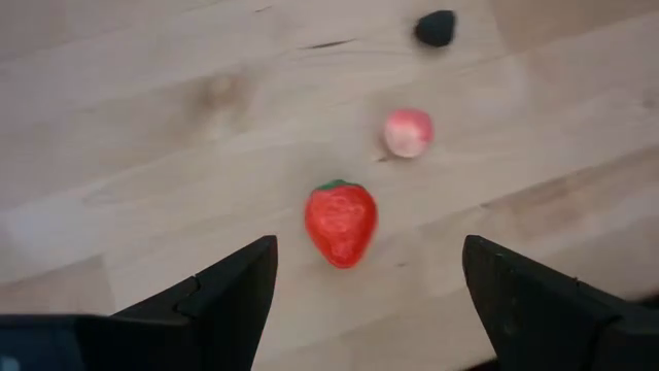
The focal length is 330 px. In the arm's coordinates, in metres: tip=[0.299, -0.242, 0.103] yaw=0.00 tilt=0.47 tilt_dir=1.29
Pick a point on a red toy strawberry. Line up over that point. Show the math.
Red toy strawberry: pixel (342, 209)
Where the gripper would land: (334, 238)
Offset right in the image ≈ 0.004 m
Offset up in the image ≈ 0.015 m
Image right, in the arm's axes = (cos(yaw), sin(yaw)) = (cos(0.00), sin(0.00)) = (1.000, 0.000)
Image up, in the arm's axes = (-sin(yaw), cos(yaw)) = (0.000, 1.000)
Move = offset right × image right + offset up × image up = 0.004 × (1.000, 0.000) + 0.015 × (0.000, 1.000) = (0.004, 0.015) m
Goal = tip + move = (0.299, -0.242) + (0.004, 0.015) = (0.303, -0.227) m
Distance to move = √(0.004² + 0.015²) = 0.016 m
Already lined up (within 0.02 m)? 0.016 < 0.02, so yes
